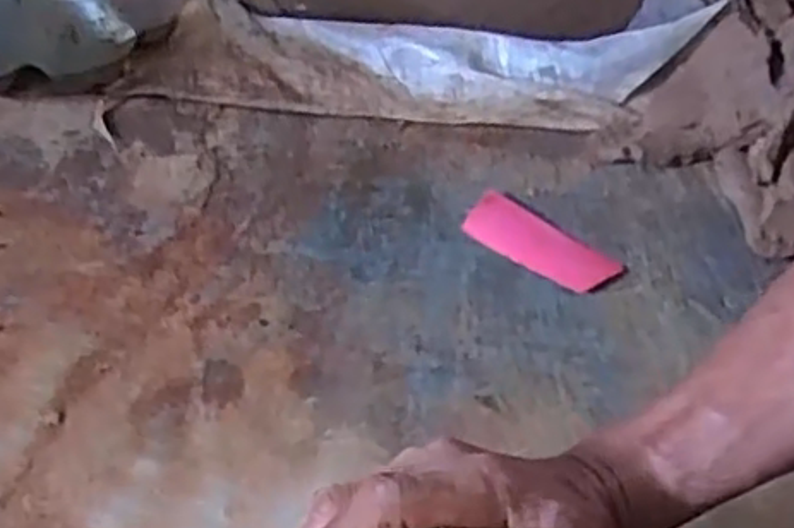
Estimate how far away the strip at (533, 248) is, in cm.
68.6
